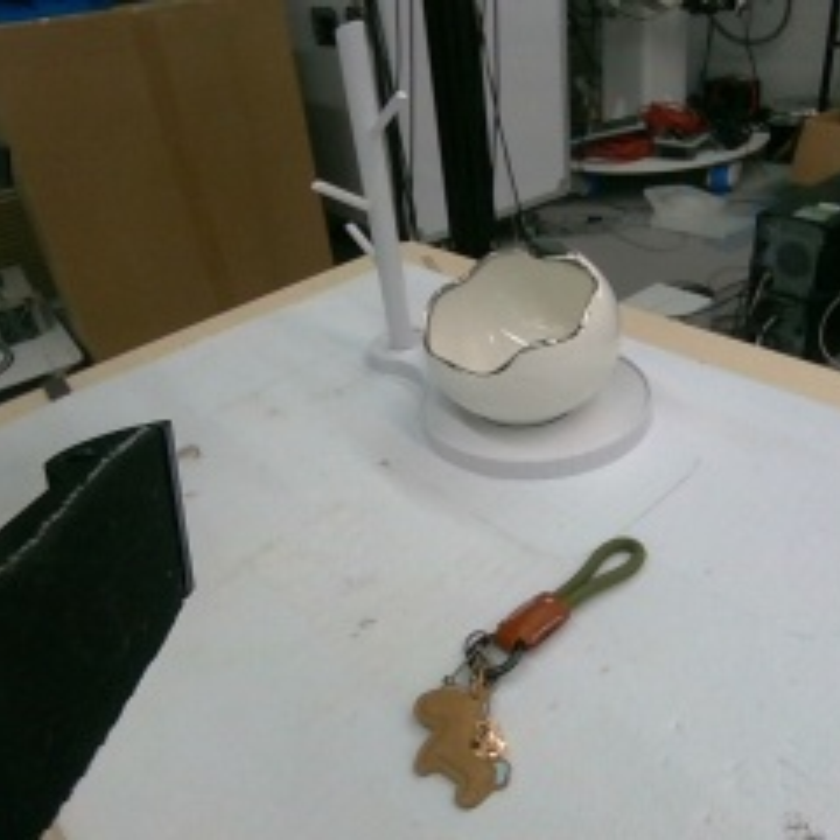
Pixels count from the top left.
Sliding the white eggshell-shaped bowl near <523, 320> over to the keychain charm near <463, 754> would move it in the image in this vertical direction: down.
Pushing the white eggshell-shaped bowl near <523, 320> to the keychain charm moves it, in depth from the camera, closer
